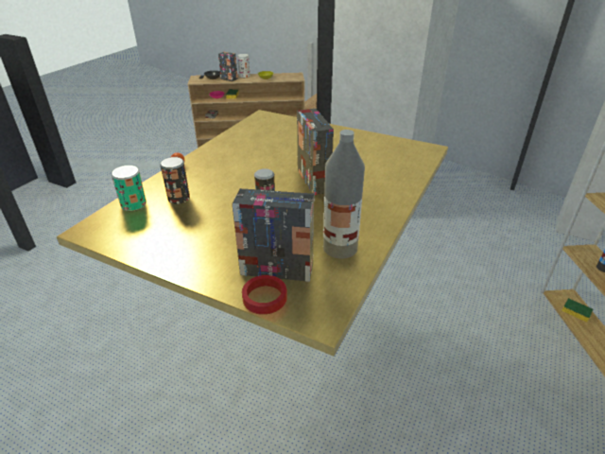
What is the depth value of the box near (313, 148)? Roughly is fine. 1.2 m, roughly.
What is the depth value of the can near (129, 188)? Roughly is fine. 1.2 m, roughly.
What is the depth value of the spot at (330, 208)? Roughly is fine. 1.0 m, roughly.
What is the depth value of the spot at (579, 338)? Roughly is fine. 2.0 m, roughly.
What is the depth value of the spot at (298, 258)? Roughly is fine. 1.0 m, roughly.
